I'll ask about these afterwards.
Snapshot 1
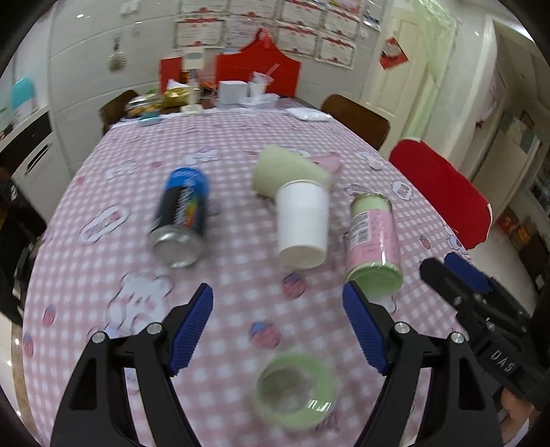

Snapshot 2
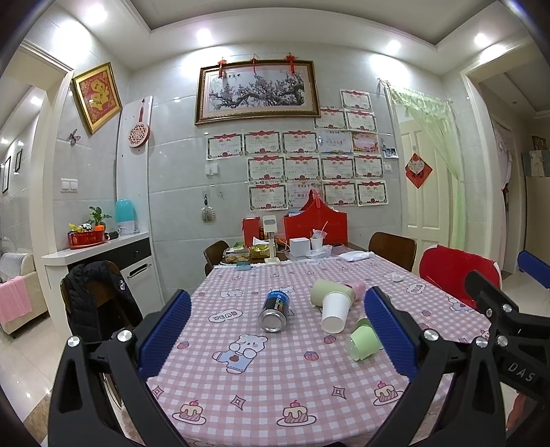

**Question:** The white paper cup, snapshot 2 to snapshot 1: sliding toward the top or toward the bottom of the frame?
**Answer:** toward the top

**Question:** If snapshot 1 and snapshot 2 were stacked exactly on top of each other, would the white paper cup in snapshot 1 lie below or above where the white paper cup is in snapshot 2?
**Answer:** above

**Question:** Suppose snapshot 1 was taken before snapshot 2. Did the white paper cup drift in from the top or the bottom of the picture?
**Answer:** the top

